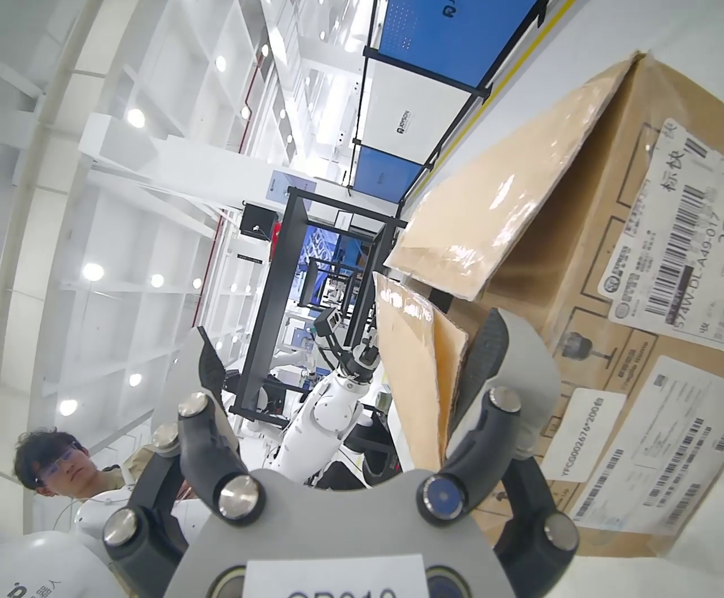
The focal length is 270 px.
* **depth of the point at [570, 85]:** 123.5 centimeters
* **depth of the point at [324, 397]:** 53.7 centimeters
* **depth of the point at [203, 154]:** 345.0 centimeters
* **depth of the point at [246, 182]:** 350.8 centimeters
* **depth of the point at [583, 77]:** 115.9 centimeters
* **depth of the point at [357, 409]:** 54.7 centimeters
